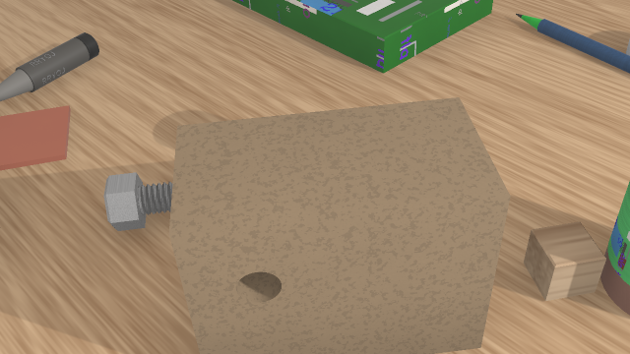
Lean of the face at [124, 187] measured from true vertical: 89°
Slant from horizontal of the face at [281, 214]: 0°
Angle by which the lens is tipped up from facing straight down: 50°
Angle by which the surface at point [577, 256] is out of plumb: 88°
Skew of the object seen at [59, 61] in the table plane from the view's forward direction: 37°
